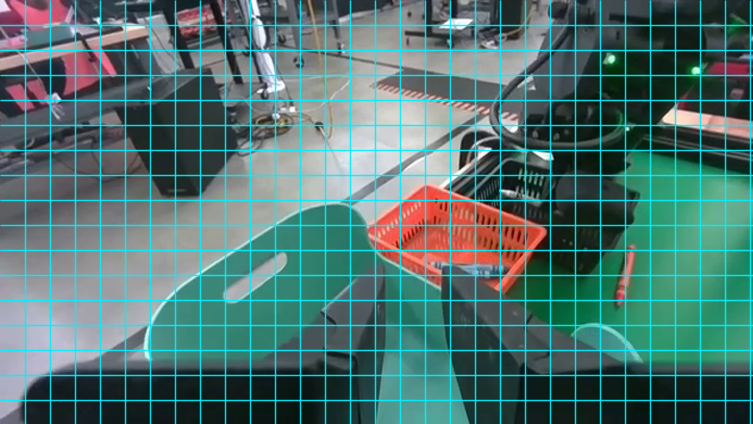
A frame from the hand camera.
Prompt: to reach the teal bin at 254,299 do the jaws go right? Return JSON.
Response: {"estimate": false}

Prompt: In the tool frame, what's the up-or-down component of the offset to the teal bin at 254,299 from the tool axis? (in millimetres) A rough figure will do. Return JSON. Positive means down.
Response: {"down_mm": 118}

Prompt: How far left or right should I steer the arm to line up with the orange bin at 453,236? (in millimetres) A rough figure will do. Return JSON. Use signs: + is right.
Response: {"right_mm": 77}

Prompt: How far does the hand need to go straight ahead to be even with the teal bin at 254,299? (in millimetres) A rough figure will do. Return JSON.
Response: {"estimate_mm": 176}

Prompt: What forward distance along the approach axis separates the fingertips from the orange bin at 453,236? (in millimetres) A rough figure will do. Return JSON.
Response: {"estimate_mm": 325}

